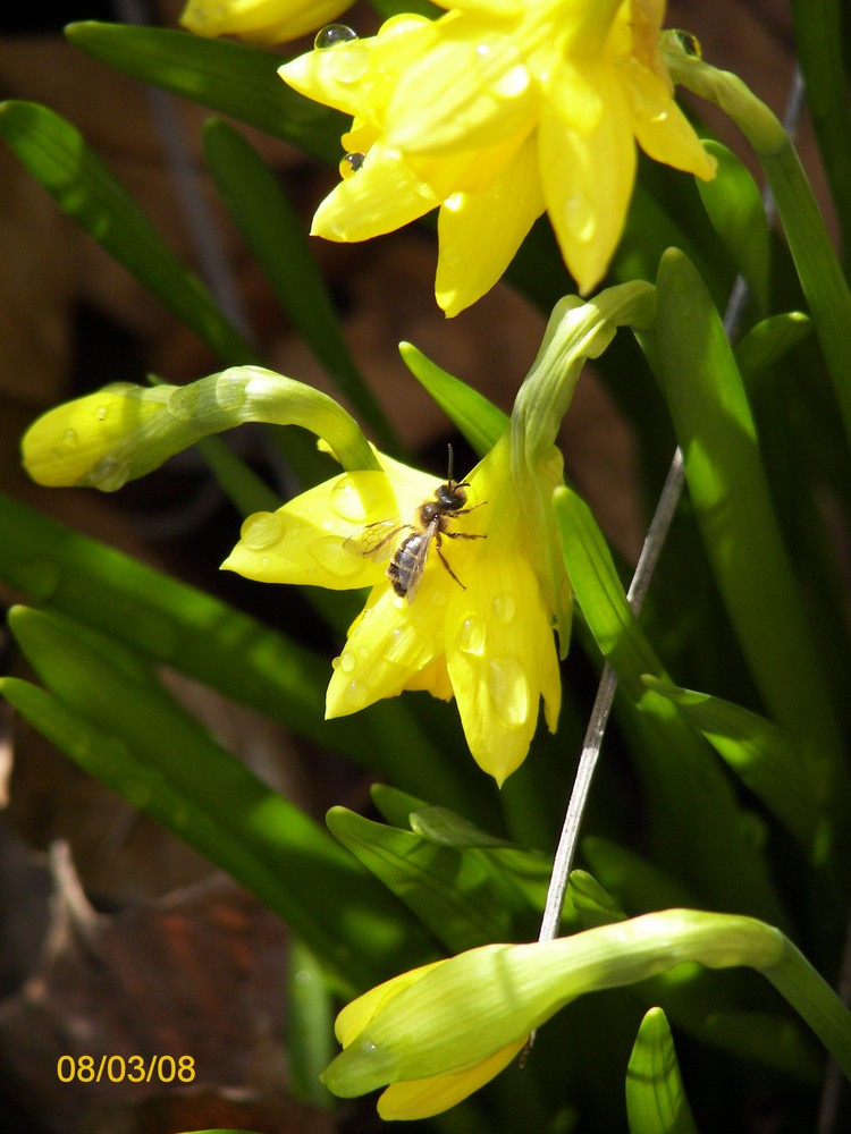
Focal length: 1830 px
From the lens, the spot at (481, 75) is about 12.9 cm away.
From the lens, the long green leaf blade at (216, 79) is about 17.1 cm away.
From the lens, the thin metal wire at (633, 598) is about 15.4 cm away.
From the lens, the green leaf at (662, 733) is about 16.1 cm away.
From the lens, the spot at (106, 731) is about 16.8 cm away.
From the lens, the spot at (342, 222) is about 14.0 cm away.
